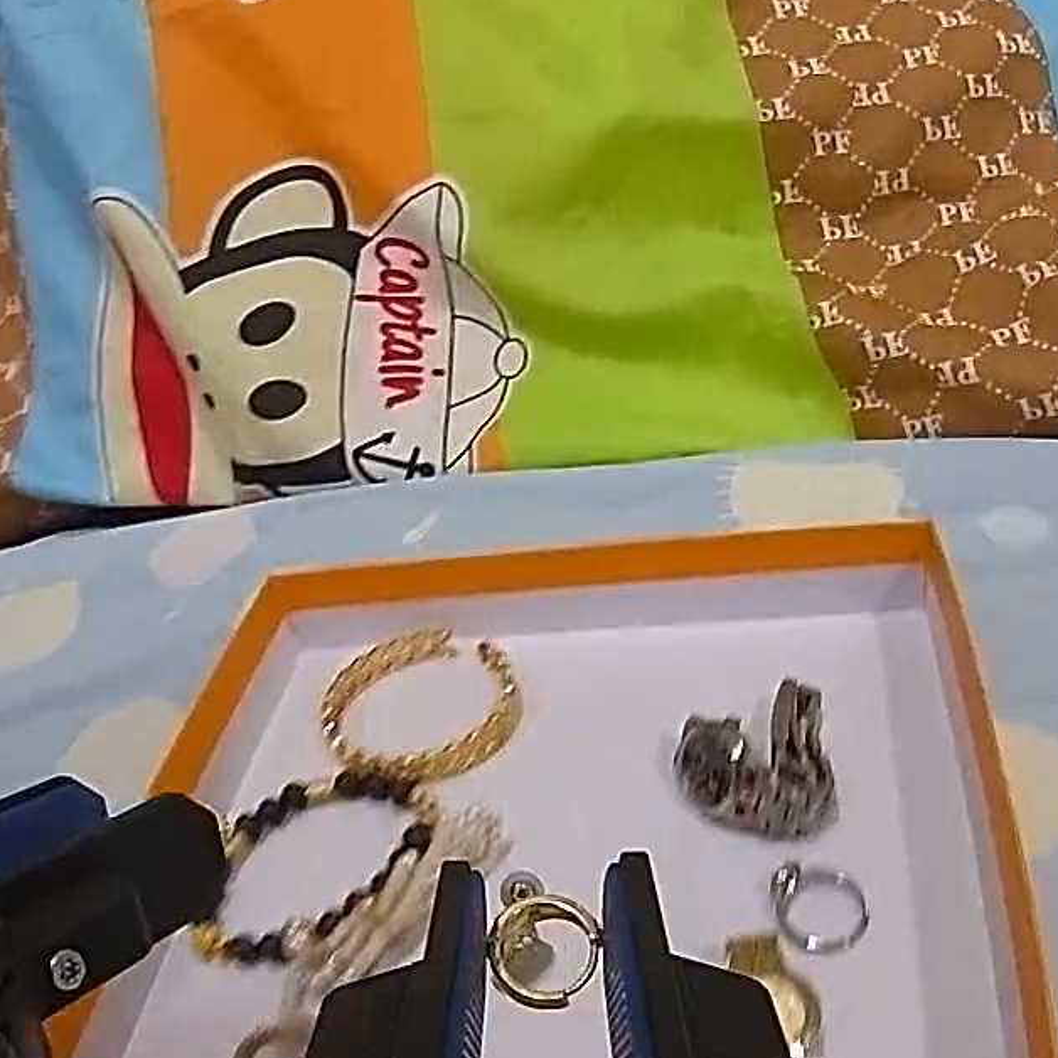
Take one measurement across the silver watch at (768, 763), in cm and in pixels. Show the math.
True size ≈ 3.8 cm
Opposite edges: (677, 778), (827, 754)
Size in the image = √((827 − 677)² + (778 − 754)²) = 152 px
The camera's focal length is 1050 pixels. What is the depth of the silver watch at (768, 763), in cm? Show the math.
Distance from the camera = focal length × true size / size in the image = 1050 × 3.8 / 152 = 26.2 cm
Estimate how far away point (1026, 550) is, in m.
0.314
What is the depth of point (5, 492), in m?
0.504
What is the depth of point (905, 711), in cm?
27.0
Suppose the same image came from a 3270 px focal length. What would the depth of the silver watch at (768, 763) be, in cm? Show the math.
Distance from the camera = focal length × true size / size in the image = 3270 × 3.8 / 152 = 81.8 cm
